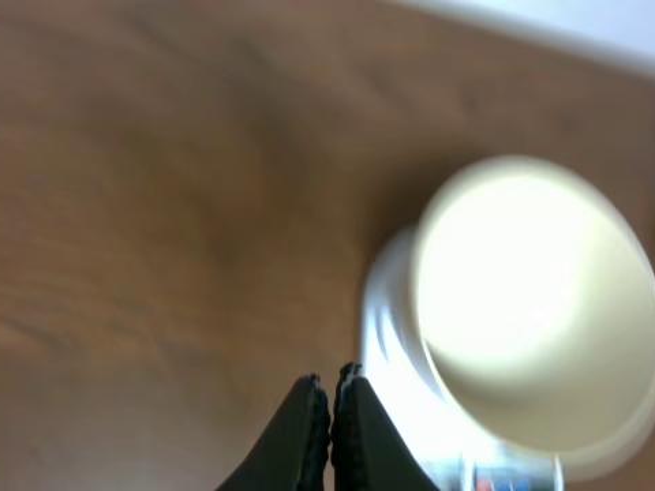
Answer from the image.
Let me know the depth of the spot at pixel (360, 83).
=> 38.1 cm.
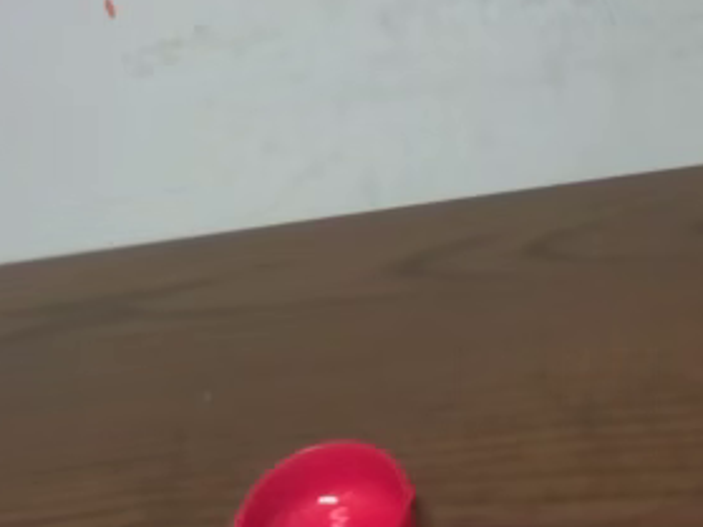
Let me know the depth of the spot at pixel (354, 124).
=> 60.2 cm.
